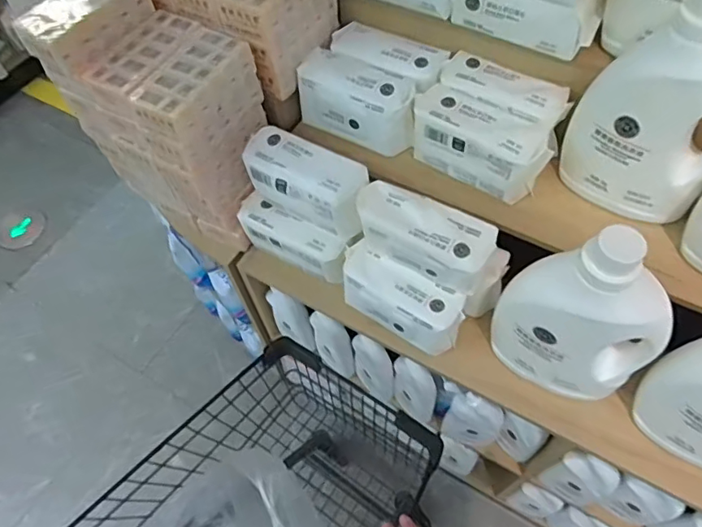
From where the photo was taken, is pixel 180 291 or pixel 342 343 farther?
pixel 180 291

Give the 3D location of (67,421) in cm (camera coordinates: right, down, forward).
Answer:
(-82.7, 46.1, 153.1)

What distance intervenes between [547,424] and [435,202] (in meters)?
0.356

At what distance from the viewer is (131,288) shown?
1.714 metres

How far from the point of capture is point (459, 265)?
67.0 centimetres

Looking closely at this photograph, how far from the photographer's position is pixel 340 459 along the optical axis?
38.82 inches

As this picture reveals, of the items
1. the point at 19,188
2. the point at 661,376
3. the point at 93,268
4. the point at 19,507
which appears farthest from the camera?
the point at 19,188

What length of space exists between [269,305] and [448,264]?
47.0 cm

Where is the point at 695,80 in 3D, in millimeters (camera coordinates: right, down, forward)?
(388, -206, 592)

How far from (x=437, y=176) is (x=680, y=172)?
33.5cm

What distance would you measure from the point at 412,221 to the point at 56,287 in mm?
1534

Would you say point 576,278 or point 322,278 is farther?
point 322,278

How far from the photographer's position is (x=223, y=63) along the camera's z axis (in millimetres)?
726

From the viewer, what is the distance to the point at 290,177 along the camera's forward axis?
0.759 m

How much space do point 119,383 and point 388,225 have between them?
3.979 feet

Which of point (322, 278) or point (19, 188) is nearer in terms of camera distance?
point (322, 278)

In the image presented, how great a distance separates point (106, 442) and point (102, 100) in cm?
111.6

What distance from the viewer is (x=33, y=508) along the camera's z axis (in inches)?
55.52

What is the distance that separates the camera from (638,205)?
2.408 feet

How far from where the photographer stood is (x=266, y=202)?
2.803ft

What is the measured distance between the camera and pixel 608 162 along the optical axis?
710 mm

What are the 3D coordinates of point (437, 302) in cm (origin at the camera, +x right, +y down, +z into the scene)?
(12.3, 5.5, 74.3)

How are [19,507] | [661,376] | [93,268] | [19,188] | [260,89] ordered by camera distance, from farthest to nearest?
[19,188] > [93,268] > [19,507] > [260,89] > [661,376]
